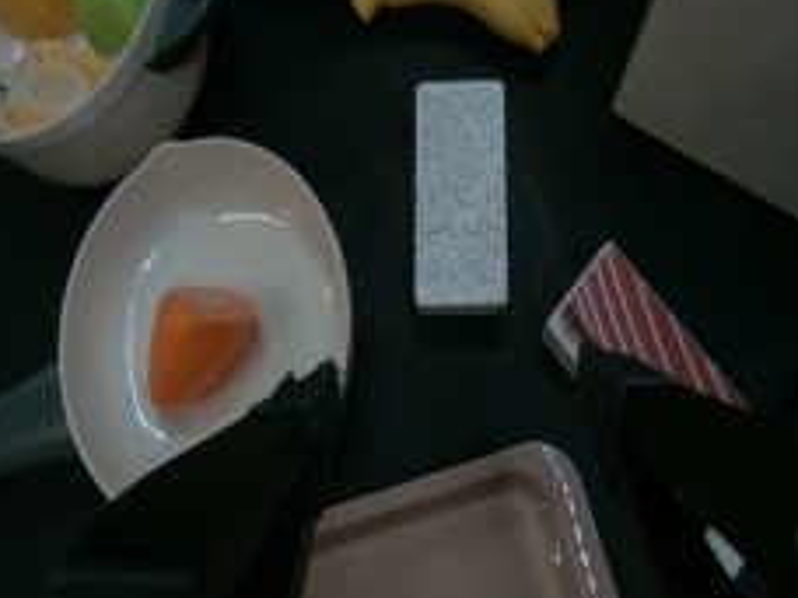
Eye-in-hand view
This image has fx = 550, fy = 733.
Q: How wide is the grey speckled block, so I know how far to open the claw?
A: 3.2 centimeters.
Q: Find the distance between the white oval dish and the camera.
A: 20.5 centimeters.
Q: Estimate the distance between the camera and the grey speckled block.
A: 19.7 centimeters.
